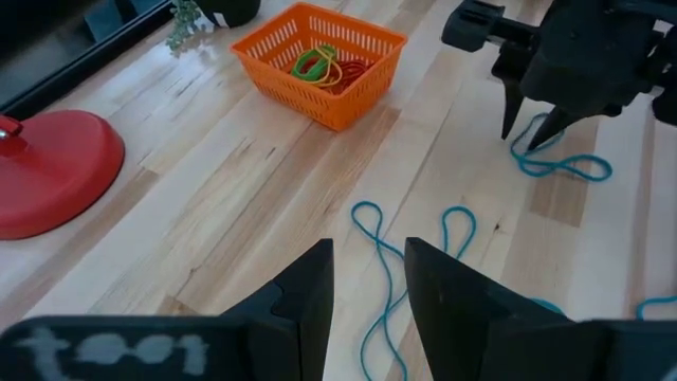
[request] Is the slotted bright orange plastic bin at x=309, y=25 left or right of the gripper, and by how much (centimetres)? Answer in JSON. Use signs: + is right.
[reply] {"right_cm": -4.9}
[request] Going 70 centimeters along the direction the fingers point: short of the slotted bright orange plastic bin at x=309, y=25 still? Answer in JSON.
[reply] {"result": false}
